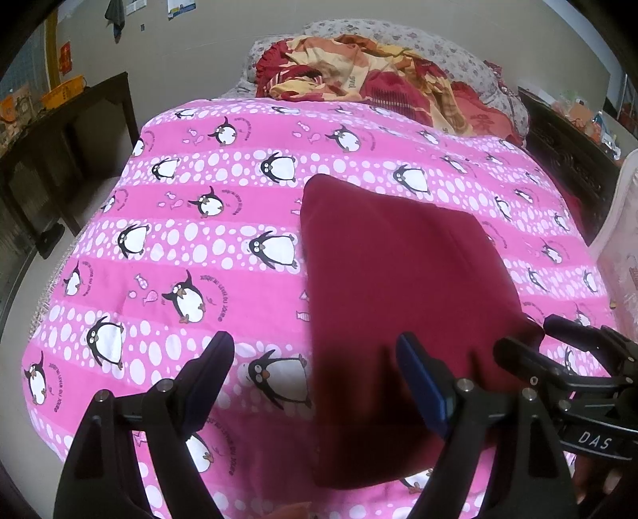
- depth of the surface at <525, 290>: 23.4 cm
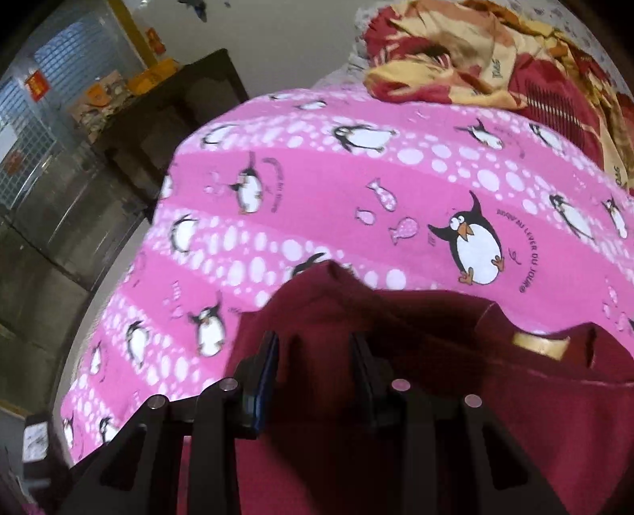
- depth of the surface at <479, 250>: 12.9 cm
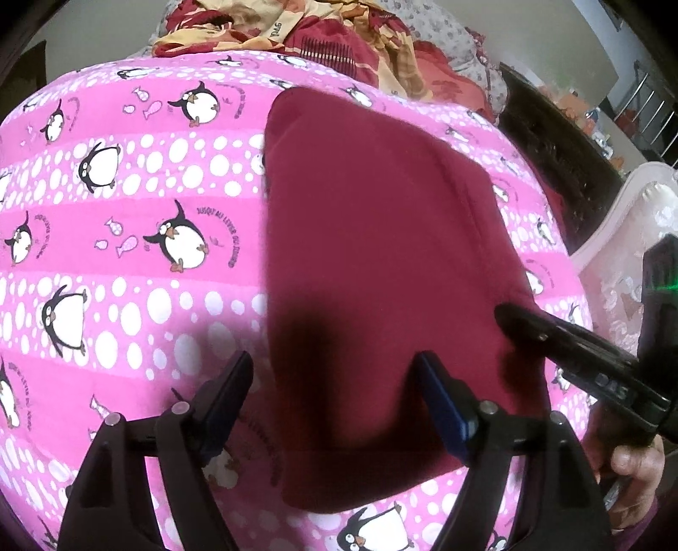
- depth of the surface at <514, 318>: 13.1 cm
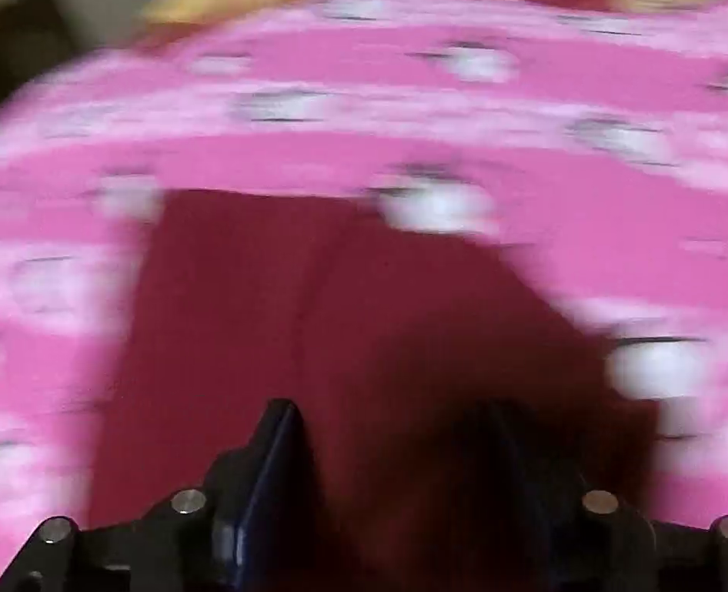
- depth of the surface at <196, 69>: 32.6 cm
